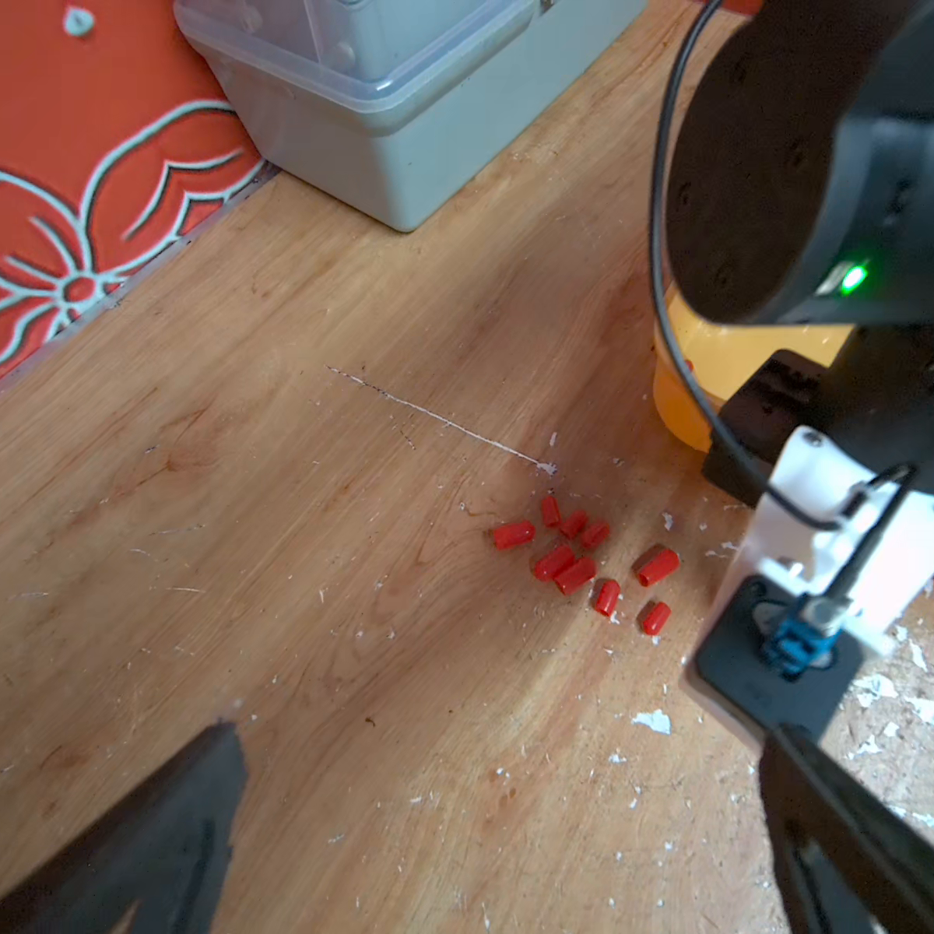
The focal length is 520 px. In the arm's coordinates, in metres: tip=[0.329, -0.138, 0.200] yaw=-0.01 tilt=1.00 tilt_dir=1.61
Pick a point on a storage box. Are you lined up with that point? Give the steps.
Storage box: pixel (384, 95)
Spot straight below the gripper: (520, 767)
Gap right in the image ≈ -0.072 m
Gap up in the image ≈ 0.338 m
Image right, in the arm's axes = (cos(yaw), sin(yaw)) = (cos(-0.01), sin(-0.01)) = (1.000, -0.010)
Image up, in the arm's axes = (-sin(yaw), cos(yaw)) = (0.010, 1.000)
Move = gap right × image right + gap up × image up = -0.072 × (1.000, -0.010) + 0.338 × (0.010, 1.000) = (-0.069, 0.339) m
Target = tip + move = (0.329, -0.138) + (-0.069, 0.339) = (0.260, 0.201) m
Distance to move = √((-0.069)² + 0.339²) = 0.346 m
Lined up (within 0.02 m)? 0.346 ≥ 0.02, so no
